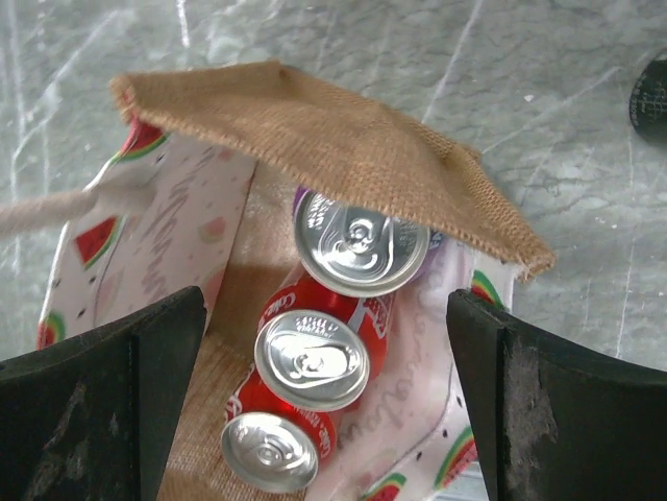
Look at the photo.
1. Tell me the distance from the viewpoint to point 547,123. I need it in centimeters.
About 23.8 centimetres.
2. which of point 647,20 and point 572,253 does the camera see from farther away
Point 572,253 is more distant.
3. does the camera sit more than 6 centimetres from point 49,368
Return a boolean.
true
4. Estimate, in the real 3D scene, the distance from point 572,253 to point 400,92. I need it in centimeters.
About 14.9 centimetres.
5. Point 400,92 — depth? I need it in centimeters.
Estimated at 24.7 centimetres.
